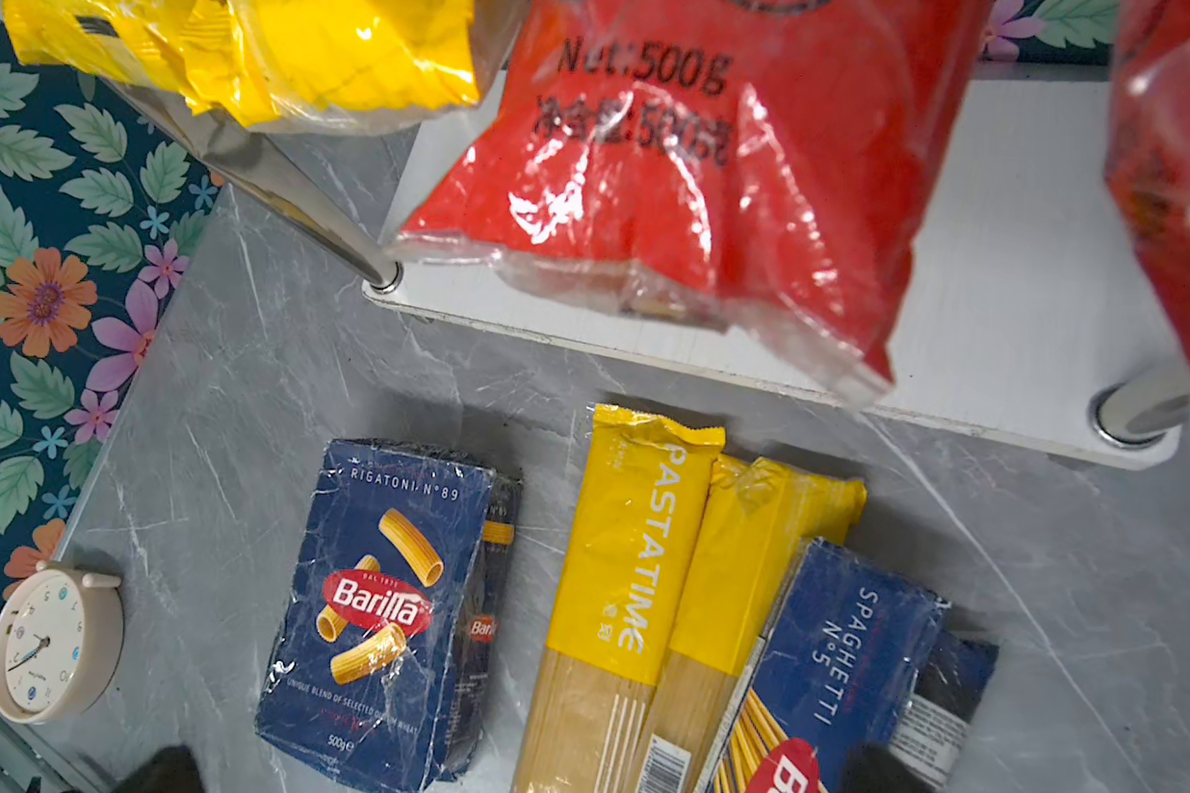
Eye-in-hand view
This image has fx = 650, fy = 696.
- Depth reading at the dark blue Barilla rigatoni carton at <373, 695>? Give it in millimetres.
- 432 millimeters.
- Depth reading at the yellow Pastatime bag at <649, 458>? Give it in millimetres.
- 438 millimeters.
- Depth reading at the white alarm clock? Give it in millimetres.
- 590 millimeters.
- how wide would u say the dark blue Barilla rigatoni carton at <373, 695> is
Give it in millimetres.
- 149 millimeters.
